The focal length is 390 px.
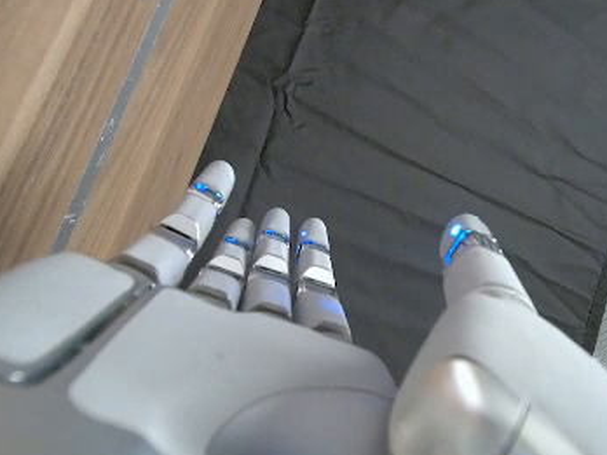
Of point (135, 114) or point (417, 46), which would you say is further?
point (417, 46)

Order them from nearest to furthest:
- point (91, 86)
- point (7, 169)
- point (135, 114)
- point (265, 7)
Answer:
point (7, 169) < point (91, 86) < point (135, 114) < point (265, 7)

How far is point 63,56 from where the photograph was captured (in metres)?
0.205

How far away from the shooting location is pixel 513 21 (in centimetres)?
73.0

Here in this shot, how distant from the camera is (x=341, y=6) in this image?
2.226ft

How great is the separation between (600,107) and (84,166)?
949 millimetres

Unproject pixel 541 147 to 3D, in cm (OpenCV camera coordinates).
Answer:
(49.8, -15.5, 75.3)

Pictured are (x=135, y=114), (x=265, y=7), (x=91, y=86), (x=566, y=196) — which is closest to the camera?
(x=91, y=86)

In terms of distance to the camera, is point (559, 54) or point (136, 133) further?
point (559, 54)

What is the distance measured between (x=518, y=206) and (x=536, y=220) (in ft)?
0.160

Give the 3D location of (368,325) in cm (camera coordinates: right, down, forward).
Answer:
(11.9, 15.9, 67.7)

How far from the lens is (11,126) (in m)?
0.191

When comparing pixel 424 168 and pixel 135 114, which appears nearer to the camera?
pixel 135 114

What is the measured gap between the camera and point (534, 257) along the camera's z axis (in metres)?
0.744

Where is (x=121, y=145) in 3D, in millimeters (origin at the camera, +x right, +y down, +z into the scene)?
(-133, -57, 302)

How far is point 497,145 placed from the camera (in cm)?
74.1

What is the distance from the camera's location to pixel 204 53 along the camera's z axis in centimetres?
40.3

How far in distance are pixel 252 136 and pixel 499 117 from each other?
497 mm

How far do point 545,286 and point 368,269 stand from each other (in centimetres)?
38.7

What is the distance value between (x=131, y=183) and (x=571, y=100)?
0.847 meters

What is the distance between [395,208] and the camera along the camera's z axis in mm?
694

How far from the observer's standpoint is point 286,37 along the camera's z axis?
65.9 cm

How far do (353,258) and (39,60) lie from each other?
0.543m
